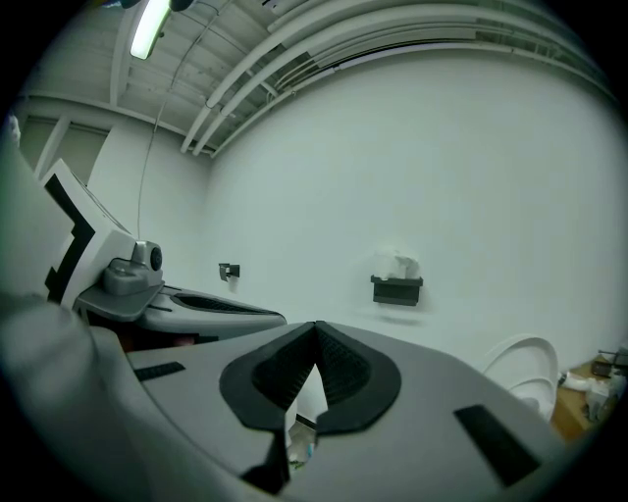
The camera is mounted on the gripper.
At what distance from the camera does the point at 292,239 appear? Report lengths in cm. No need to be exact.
~81 centimetres.
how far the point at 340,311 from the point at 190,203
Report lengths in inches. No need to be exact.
~86 inches.
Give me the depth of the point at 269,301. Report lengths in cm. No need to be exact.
~87 centimetres.
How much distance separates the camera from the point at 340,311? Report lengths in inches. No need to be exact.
~25 inches.
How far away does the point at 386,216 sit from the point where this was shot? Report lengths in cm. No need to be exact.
~56 centimetres.
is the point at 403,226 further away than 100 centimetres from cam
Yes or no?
No.
